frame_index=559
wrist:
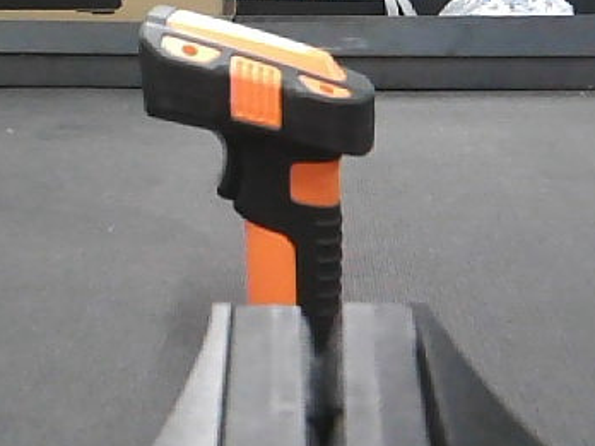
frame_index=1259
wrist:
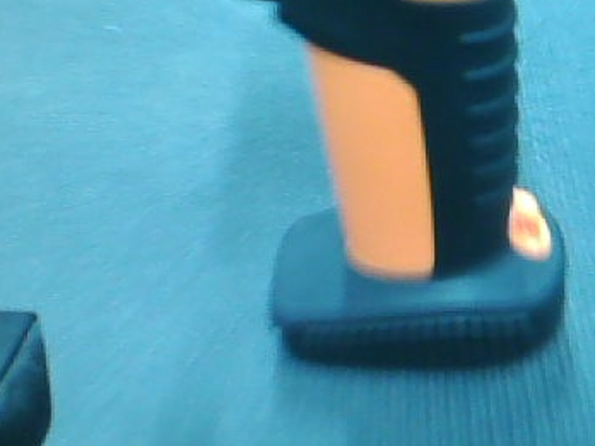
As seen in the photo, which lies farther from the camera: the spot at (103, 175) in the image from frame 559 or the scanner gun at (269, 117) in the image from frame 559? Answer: The spot at (103, 175) in the image from frame 559.
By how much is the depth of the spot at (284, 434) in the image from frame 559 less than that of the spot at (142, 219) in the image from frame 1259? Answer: 20.3 cm.
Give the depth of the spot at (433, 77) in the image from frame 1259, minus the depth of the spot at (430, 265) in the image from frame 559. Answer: -37.8 cm.
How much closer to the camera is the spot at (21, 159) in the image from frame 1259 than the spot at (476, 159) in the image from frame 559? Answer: 40.4 cm.
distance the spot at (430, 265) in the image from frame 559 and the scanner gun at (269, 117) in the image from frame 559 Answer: 24.3 cm.
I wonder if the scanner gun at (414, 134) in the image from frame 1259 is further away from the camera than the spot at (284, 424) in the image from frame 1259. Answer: No.
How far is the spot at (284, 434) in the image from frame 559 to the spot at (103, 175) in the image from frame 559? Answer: 64.0 cm.
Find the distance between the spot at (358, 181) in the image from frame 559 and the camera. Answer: 69.1 cm.
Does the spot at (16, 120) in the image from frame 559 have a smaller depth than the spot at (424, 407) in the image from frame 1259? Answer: No.
